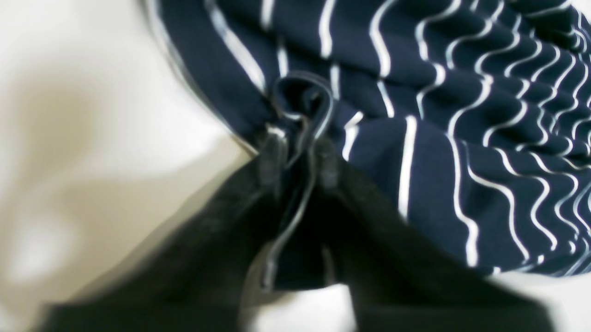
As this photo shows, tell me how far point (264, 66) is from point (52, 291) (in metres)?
0.12

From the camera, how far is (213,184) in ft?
0.36

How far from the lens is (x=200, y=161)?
4.28 inches

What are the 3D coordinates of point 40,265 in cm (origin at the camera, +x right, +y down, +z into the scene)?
(-9.8, 3.6, 9.2)

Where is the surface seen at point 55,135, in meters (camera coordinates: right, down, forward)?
(-0.094, -0.013, 0.095)

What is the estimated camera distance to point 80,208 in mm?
96

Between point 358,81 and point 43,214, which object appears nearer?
point 43,214

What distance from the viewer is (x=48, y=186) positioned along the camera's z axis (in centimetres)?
9.4

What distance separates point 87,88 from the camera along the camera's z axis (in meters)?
0.10

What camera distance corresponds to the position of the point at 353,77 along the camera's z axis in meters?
0.13

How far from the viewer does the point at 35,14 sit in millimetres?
94

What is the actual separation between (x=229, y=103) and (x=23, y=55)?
0.254ft

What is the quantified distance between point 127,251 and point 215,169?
4.7cm

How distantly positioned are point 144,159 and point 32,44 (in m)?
0.06

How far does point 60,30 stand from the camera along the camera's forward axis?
9.6cm

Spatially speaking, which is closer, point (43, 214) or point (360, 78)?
point (43, 214)
